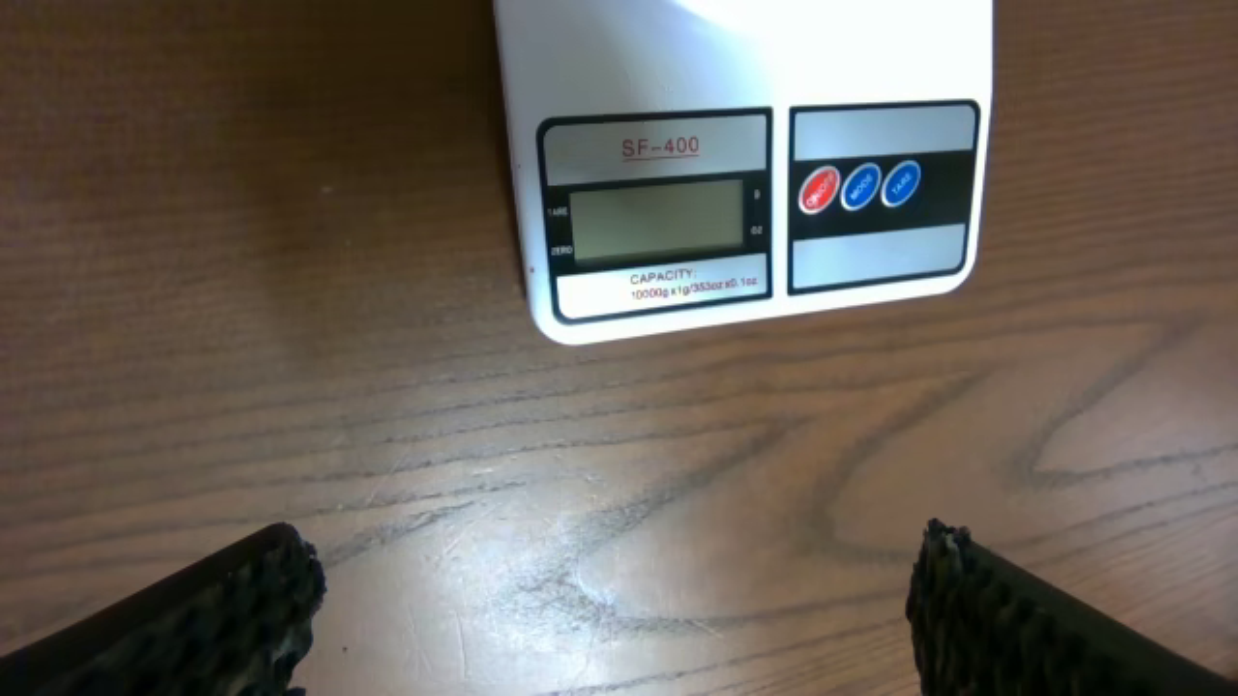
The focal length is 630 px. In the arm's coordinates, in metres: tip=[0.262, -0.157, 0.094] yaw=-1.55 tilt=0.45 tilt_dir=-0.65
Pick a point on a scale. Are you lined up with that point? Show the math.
Scale: pixel (749, 134)
Spot straight below the gripper: (524, 420)
Offset right in the image ≈ 0.061 m
Offset up in the image ≈ 0.086 m
Image right, in the arm's axes = (cos(yaw), sin(yaw)) = (cos(-1.55), sin(-1.55)) = (0.021, -1.000)
Image up, in the arm's axes = (-sin(yaw), cos(yaw)) = (1.000, 0.021)
Move = offset right × image right + offset up × image up = 0.061 × (0.021, -1.000) + 0.086 × (1.000, 0.021) = (0.087, -0.059) m
Target = tip + move = (0.262, -0.157) + (0.087, -0.059) = (0.349, -0.216) m
Distance to move = √(0.087² + (-0.059)²) = 0.105 m
Lined up (within 0.02 m)? 0.105 ≥ 0.02, so no
